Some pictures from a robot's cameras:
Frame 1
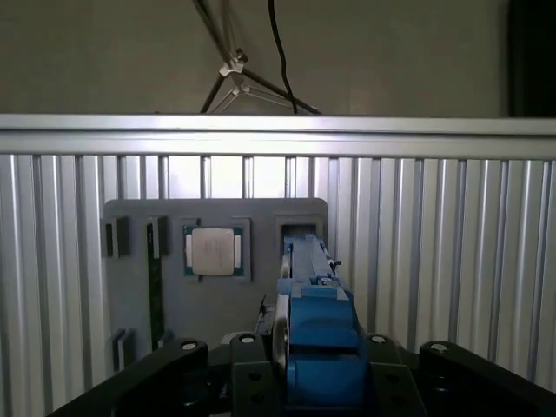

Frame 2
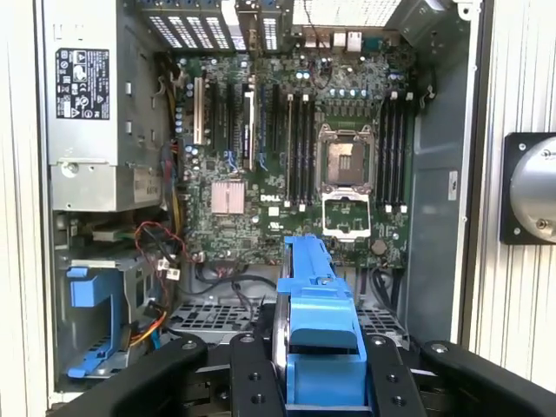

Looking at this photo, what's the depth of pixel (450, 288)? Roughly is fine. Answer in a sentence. Along the camera's viewing axis, pixel (450, 288) is 33 cm out.
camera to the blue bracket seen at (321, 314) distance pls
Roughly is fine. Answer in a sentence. The blue bracket seen at (321, 314) appears at a camera distance of 10 cm.
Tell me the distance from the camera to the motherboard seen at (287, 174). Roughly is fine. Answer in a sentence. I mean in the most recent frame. The distance between the camera and the motherboard seen at (287, 174) comes out to 46 cm.
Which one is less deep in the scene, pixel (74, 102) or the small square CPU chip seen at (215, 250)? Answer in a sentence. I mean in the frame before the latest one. For pixel (74, 102) versus the small square CPU chip seen at (215, 250), closer to the camera is the small square CPU chip seen at (215, 250).
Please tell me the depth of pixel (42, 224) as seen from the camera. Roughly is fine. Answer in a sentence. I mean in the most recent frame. Pixel (42, 224) has a depth from the camera of 32 cm.
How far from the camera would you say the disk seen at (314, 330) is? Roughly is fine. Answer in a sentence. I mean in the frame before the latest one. The depth of the disk seen at (314, 330) is 10 cm.
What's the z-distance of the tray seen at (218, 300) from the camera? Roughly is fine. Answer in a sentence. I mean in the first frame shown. Judging by eye, the tray seen at (218, 300) is 32 cm from the camera.
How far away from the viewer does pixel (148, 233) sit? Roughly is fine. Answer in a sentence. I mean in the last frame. Relative to the camera, pixel (148, 233) sits at a depth of 39 cm.
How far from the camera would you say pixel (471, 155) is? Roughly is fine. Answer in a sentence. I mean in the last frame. The camera is separated from pixel (471, 155) by 31 cm.
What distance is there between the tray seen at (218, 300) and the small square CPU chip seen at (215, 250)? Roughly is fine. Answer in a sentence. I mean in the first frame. The straight-line distance between the tray seen at (218, 300) and the small square CPU chip seen at (215, 250) is 5 cm.
